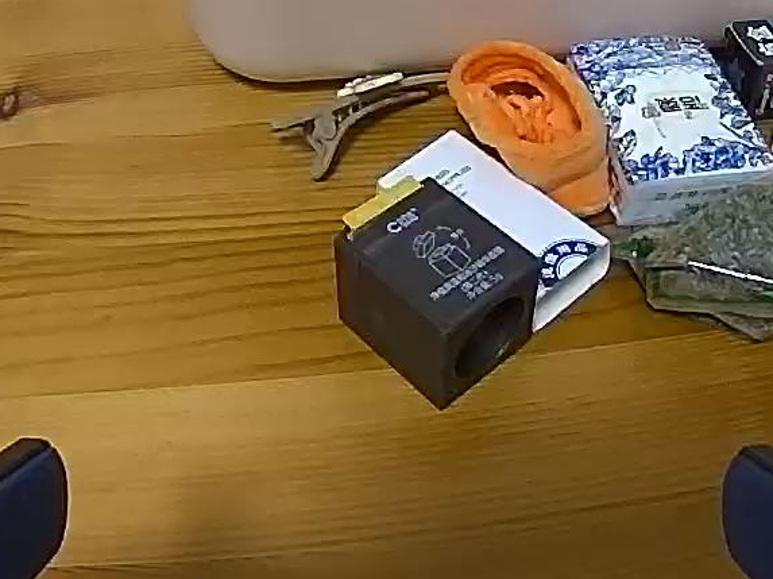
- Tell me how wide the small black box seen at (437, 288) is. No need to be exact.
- 5 cm.
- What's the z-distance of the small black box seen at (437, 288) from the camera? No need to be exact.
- 23 cm.
